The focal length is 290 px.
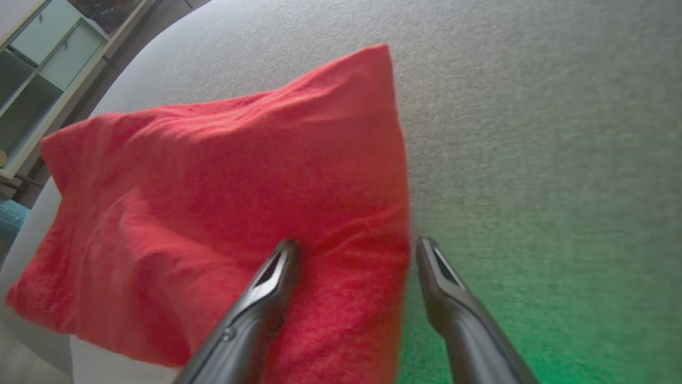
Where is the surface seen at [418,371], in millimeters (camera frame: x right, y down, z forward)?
(25, 58, 93)

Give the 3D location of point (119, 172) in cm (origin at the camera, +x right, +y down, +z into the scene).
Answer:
(-10.6, -0.9, 14.4)

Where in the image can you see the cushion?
[565, 132]

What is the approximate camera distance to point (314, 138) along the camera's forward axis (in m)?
0.102

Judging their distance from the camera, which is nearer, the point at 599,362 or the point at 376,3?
the point at 599,362

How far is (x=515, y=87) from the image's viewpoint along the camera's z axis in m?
0.114

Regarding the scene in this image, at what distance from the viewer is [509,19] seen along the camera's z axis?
0.429ft

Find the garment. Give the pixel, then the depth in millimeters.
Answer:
[237,180], 110 millimeters

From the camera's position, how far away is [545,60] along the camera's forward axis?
0.113 metres

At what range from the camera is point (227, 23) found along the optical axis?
29.3 centimetres

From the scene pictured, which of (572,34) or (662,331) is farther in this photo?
(572,34)

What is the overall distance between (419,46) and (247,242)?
4.88 inches

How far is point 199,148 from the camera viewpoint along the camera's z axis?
113 mm

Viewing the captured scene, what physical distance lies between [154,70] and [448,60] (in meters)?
0.330

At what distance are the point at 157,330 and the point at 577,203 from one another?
0.157 meters

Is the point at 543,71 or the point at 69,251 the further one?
the point at 69,251

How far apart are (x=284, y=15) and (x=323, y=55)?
8.9 centimetres

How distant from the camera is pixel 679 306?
0.072 metres

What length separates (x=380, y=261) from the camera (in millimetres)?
91
